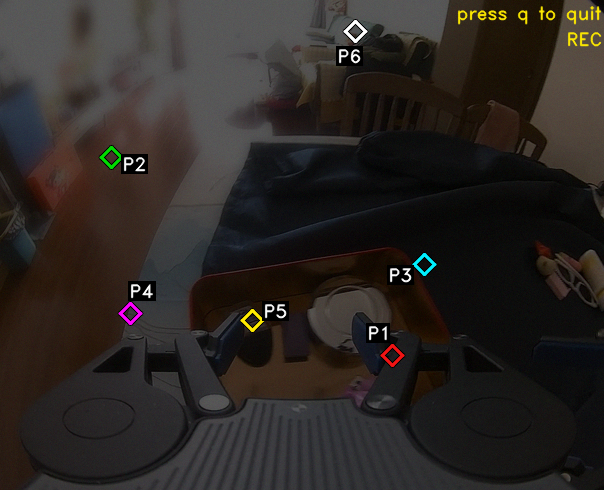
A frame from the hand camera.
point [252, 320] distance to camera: 0.2 m.
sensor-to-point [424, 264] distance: 0.3 m.
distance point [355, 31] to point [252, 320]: 3.2 m.
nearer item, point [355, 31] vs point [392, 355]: Point [392, 355].
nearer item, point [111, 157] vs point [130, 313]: Point [130, 313].
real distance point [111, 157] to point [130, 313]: 2.1 m.
